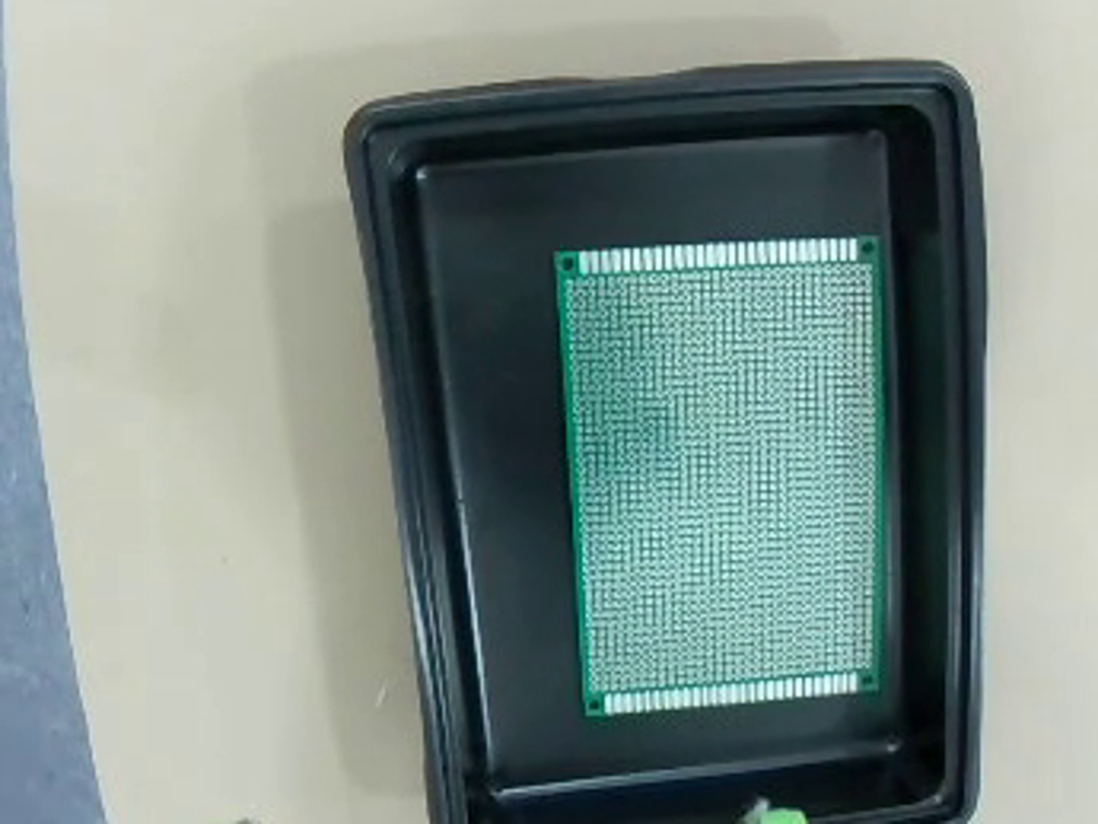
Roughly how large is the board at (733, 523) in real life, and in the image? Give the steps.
True span ≈ 12.0 cm
Endpoints: (716, 242), (745, 706)
Apparent span = √((745 - 716)² + (706 - 242)²) = 465 px
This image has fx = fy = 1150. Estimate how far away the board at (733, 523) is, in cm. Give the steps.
Depth = focal length × true span / apparent span = 1150 × 12.0 / 465 = 29.7 cm
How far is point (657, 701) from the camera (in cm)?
29.7
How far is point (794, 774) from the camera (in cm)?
29.6
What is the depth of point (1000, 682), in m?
0.30
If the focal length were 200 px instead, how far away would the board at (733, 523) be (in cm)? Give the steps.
Depth = focal length × true span / apparent span = 200 × 12.0 / 465 = 5.2 cm
